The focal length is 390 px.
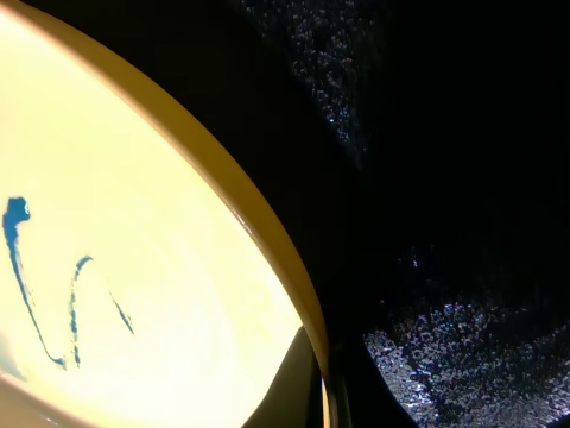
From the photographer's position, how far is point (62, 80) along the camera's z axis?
8.7cm

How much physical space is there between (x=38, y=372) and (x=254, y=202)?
13.3 cm

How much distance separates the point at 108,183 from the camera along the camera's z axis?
9.8cm

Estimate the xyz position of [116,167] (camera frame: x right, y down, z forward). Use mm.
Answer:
(-39, -11, 94)

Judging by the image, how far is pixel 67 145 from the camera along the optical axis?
97 millimetres

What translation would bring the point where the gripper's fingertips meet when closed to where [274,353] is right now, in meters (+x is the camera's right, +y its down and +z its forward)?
(-0.010, 0.004, 0.013)

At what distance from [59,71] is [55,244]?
54 millimetres

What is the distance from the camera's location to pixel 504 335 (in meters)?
0.087

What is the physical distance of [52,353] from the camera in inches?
5.82

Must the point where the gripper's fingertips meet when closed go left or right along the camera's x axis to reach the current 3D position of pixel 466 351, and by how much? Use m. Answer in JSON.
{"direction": "right", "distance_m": 0.037}

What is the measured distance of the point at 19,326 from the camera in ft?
0.479

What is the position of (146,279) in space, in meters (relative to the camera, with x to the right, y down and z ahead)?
(-0.038, 0.018, 0.111)

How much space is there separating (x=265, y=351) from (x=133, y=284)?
42 mm

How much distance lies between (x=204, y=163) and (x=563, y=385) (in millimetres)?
98

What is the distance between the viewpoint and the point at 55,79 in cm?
8.8

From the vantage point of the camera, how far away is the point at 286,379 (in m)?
0.068

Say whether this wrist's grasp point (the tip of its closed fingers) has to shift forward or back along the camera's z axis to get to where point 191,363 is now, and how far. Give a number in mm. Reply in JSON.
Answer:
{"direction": "forward", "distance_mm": 28}

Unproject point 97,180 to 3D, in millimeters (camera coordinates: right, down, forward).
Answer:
(-46, -8, 99)

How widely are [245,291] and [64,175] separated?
0.055m

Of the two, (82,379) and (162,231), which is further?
(82,379)

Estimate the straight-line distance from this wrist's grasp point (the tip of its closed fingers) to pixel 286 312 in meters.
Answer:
0.013

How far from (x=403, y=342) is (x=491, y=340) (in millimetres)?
22

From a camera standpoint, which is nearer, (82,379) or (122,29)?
(122,29)

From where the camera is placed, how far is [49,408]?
6.69 inches

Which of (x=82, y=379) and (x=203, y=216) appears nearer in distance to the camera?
(x=203, y=216)
